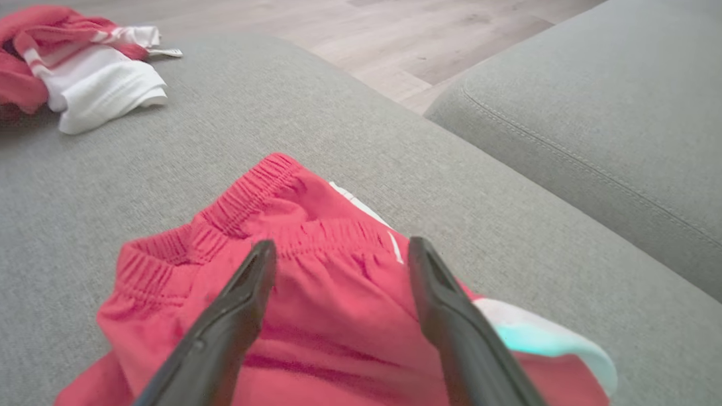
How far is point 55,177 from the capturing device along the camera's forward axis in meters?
0.186

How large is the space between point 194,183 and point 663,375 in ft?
0.904

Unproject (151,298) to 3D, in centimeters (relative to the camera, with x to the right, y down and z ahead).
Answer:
(-8.2, 3.7, 11.9)

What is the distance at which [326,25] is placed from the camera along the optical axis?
1.366m

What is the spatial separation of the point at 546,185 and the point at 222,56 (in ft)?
1.249

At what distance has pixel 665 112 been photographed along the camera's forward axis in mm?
414

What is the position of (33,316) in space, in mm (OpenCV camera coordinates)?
(-150, 51, 131)

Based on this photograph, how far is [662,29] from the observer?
2.261ft

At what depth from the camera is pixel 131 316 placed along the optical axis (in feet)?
0.373

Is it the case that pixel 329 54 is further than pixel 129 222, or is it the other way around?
pixel 329 54

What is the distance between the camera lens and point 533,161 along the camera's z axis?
1.292 ft

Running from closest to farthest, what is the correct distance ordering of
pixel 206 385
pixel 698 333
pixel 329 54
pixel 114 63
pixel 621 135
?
pixel 206 385 → pixel 698 333 → pixel 114 63 → pixel 621 135 → pixel 329 54

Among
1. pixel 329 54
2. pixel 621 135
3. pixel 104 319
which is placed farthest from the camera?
pixel 329 54

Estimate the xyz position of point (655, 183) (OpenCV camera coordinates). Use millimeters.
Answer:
(303, -20, 351)

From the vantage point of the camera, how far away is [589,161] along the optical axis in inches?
14.69

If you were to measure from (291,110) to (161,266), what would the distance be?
0.178 metres

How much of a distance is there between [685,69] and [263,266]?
0.717 metres

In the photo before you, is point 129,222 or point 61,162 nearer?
point 129,222

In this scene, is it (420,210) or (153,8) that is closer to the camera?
(420,210)

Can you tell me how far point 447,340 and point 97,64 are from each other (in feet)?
1.000

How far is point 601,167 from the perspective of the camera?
14.48 inches

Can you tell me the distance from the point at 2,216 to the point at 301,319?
7.52 inches

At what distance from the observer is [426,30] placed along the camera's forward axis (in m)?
1.495
